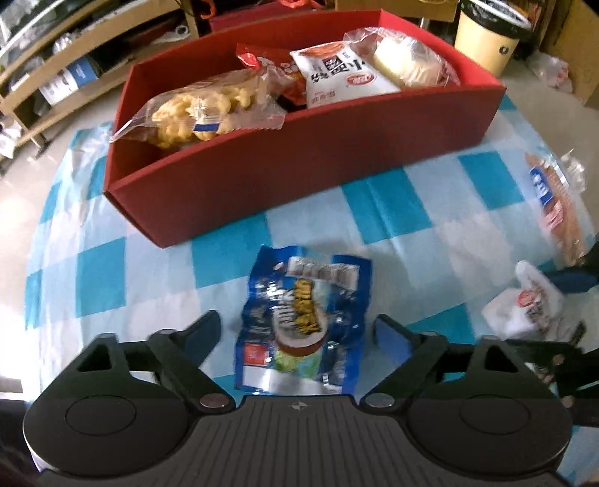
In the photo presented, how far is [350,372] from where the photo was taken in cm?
13.2

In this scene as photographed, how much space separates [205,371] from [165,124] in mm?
147

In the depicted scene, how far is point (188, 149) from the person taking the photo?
12.2cm

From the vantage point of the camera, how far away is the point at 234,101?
0.13 meters

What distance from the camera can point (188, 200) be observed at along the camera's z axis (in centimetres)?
14.8

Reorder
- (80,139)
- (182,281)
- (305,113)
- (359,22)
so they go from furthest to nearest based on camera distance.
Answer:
(80,139), (359,22), (182,281), (305,113)

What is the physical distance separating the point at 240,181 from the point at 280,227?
0.142 feet

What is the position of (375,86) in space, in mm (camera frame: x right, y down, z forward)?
(53, -116, 165)

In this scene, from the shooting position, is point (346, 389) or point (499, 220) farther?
point (499, 220)

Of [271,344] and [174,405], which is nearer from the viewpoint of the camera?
[174,405]

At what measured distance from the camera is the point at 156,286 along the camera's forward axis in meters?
0.17

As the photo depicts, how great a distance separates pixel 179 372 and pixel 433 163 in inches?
8.61

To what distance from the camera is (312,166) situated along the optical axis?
0.16 meters

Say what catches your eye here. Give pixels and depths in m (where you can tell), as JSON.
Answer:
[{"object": "cream bin", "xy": [490, 38]}, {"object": "red box", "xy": [300, 165], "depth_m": 0.159}, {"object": "blue snack packet", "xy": [303, 296], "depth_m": 0.143}, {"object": "blue-and-white cloth", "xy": [112, 285], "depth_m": 0.171}]

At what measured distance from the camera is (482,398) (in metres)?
0.05

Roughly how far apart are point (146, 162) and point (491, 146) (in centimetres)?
29.6

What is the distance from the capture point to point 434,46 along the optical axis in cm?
18.7

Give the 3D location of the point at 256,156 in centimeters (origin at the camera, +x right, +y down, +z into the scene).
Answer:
(-2.2, -5.1, 14.0)
